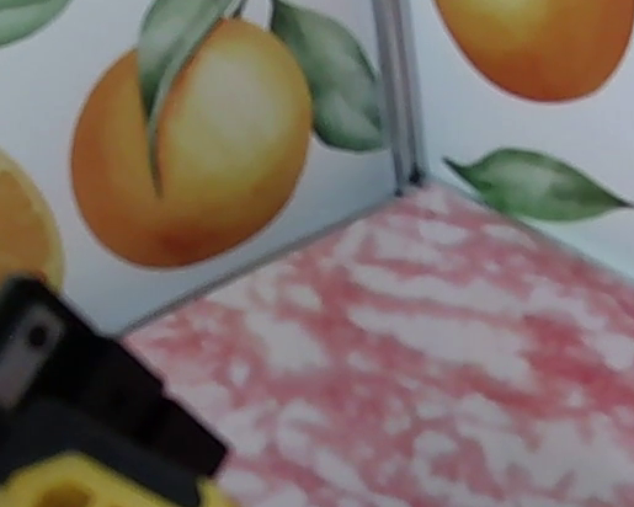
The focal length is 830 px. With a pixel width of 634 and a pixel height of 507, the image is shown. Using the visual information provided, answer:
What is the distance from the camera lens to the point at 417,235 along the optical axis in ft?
2.772

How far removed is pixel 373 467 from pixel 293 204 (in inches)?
16.57

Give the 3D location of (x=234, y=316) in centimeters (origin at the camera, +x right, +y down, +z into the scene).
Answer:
(-7.7, 5.9, 77.1)

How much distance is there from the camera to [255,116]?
0.873m

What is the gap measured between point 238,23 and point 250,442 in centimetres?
42.8

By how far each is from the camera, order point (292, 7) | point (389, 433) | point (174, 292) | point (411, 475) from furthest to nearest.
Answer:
point (174, 292) → point (292, 7) → point (389, 433) → point (411, 475)

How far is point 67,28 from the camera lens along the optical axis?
0.719 meters

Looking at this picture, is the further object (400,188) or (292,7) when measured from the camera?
(400,188)

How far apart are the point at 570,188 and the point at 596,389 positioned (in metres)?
0.246

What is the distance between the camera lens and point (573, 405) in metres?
0.605

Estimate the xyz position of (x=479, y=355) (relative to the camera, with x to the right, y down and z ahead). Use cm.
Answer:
(13.5, 8.2, 67.1)

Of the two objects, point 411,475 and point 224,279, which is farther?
point 224,279

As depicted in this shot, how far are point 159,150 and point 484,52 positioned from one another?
344 millimetres

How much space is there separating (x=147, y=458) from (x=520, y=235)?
728 mm

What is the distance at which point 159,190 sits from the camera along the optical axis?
33.14 inches

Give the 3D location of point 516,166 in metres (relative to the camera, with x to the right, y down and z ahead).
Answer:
(0.208, -0.094, 0.848)

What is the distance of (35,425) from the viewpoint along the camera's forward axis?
0.135 meters

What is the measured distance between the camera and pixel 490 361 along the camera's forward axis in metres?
0.662

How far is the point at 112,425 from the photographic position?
0.173 metres

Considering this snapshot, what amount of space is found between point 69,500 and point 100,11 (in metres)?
0.680

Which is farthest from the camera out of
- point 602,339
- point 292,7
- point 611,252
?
point 292,7

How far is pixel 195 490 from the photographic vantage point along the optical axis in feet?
0.404

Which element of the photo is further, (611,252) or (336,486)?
(611,252)
